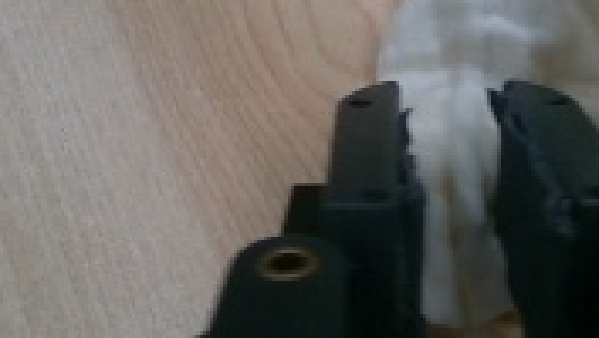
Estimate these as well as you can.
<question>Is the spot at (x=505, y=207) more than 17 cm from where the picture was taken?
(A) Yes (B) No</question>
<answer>B</answer>
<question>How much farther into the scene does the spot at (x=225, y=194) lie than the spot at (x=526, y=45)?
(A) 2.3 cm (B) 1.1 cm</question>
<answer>A</answer>
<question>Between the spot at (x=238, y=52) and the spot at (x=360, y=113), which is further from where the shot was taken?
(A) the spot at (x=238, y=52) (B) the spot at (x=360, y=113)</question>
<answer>A</answer>
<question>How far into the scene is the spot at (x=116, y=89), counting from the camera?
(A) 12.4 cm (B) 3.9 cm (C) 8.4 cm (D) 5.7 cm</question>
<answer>A</answer>
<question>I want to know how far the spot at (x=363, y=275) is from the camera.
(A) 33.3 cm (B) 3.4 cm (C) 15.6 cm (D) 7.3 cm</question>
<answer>D</answer>
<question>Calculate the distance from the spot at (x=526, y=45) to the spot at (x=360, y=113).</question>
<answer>2.5 cm.</answer>
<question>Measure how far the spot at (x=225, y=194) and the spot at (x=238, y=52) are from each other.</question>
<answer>2.4 cm.</answer>
